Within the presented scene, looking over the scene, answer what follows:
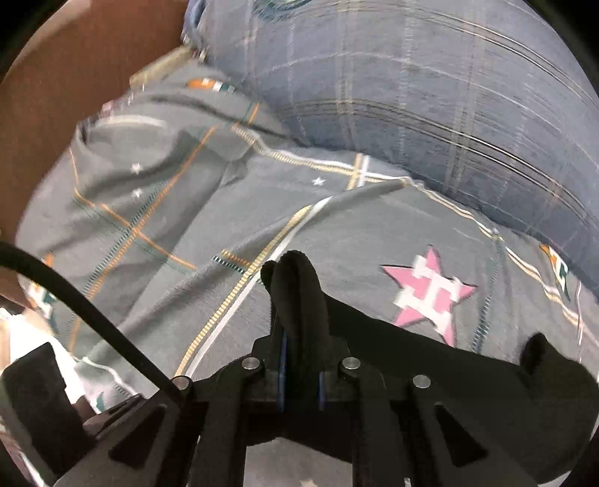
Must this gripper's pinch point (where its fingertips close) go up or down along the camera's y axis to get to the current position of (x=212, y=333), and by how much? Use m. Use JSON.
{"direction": "down", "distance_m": 0.034}

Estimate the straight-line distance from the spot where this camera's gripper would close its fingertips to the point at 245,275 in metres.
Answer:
0.107

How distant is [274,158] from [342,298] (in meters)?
0.224

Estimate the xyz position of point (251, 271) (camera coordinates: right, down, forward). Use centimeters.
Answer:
(-4.4, 1.3, 22.2)

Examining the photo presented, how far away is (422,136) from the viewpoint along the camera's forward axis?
22.2cm

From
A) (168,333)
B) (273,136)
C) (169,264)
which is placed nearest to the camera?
(168,333)

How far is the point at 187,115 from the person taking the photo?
9.83 inches

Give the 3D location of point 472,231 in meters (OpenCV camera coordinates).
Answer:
(0.209, -0.032, 0.213)

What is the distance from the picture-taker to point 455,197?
252 millimetres

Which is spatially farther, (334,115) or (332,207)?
(334,115)

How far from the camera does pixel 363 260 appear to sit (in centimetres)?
21.0

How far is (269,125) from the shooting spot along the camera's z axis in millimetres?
311

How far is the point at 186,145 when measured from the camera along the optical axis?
24.4 centimetres

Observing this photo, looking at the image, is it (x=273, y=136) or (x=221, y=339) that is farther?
(x=273, y=136)

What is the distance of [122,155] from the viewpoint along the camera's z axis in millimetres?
210

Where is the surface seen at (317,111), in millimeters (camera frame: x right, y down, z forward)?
(30, -206, 275)

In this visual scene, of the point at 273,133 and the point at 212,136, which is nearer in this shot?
the point at 212,136

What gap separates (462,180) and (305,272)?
0.267 metres

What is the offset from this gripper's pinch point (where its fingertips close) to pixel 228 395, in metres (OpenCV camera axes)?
(-0.022, 0.007, -0.067)

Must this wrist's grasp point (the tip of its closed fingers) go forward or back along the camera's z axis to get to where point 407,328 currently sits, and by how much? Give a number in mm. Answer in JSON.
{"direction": "forward", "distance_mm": 41}

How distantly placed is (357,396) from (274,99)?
37.0 cm

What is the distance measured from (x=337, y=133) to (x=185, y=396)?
1.089 ft

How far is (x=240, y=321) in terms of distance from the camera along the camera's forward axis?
0.201 meters

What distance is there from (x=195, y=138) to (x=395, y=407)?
0.323 metres

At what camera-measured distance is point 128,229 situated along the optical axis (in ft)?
0.730

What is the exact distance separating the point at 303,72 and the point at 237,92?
11.3 centimetres

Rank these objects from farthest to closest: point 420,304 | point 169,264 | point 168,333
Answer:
point 169,264, point 168,333, point 420,304
